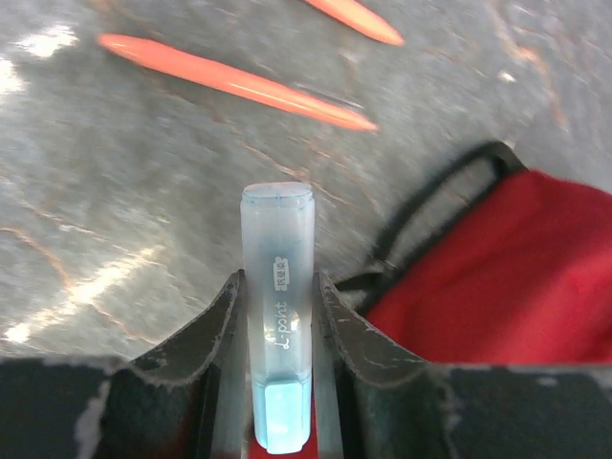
(1) How far back from the lens is pixel (91, 152)? Answer in metres. Reply in plain English.
Solution: Somewhere near 0.177 meters.
(2) Going by depth from the camera, is pixel (148, 27) the nearer one relative to pixel (430, 345)? Write 1 for yes and 0 for no.
Solution: 1
(3) Given pixel (226, 183) and pixel (524, 238), return the one closer to the camera. Reply in plain English.
Solution: That's pixel (226, 183).
(4) Of pixel (272, 370) and pixel (339, 38), which one is farther from the camera? Reply in plain English.
Solution: Pixel (339, 38) lies farther out.
(5) Let me check the distance from pixel (91, 152) to pixel (524, 238). Answer in metres. Reply in plain English.
Solution: Just about 0.240 meters.
(6) Measure pixel (430, 345) to pixel (226, 183), straight line. Answer in metres. Reply in plain English.
Solution: Around 0.142 meters.
